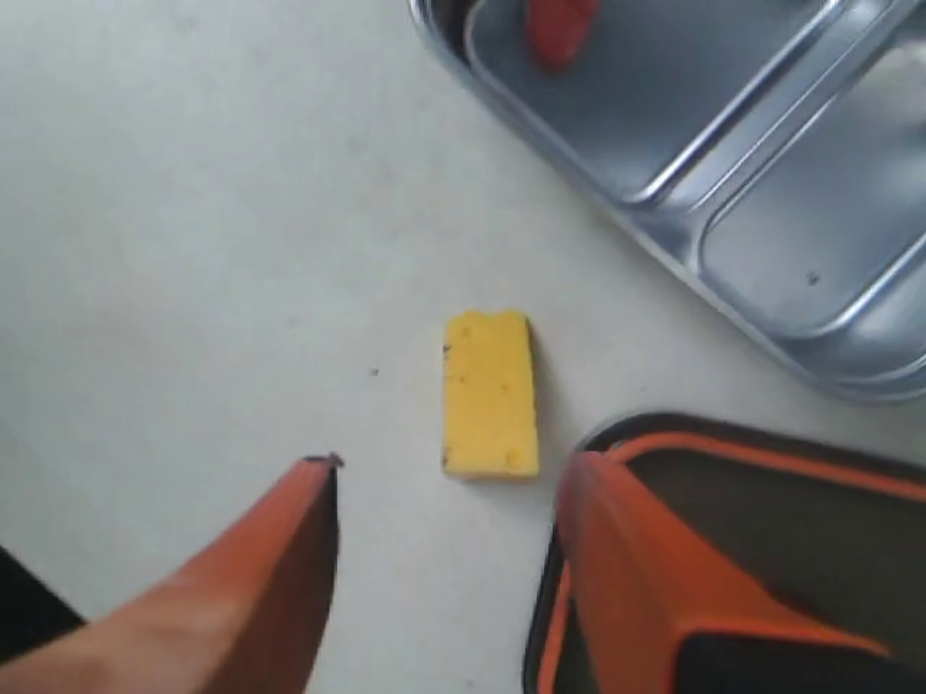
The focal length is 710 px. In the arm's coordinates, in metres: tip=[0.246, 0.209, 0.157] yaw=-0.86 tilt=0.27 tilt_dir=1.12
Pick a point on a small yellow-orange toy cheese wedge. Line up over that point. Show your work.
Small yellow-orange toy cheese wedge: at (489, 415)
Going straight down, the gripper lands at: (495, 363)
Error right in the image ≈ -0.002 m
Error up in the image ≈ -0.017 m
Image right, in the arm's axes = (cos(yaw), sin(yaw)) = (cos(-0.86), sin(-0.86)) = (0.652, -0.758)
Image up, in the arm's axes = (-sin(yaw), cos(yaw)) = (0.758, 0.652)
Move = error right × image right + error up × image up = -0.002 × (0.652, -0.758) + (-0.017) × (0.758, 0.652) = (-0.014, -0.010) m
Target = tip + move = (0.246, 0.209) + (-0.014, -0.010) = (0.232, 0.199) m
Length of the move = √((-0.014)² + (-0.010)²) = 0.017 m
Lined up to begin with (within 0.02 m)? 0.017 < 0.02, so yes
